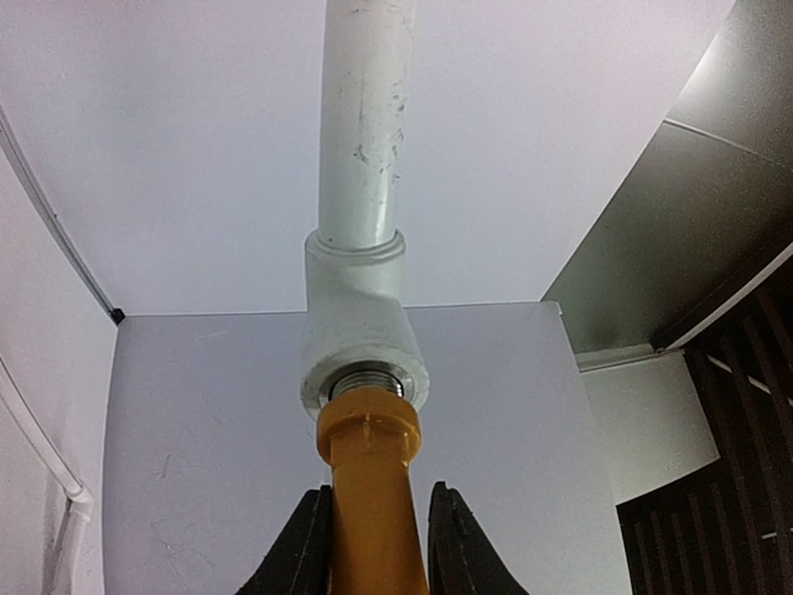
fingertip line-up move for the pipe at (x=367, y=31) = 5 millimeters left, 106 millimeters up.
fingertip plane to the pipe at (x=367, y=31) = 53 millimeters.
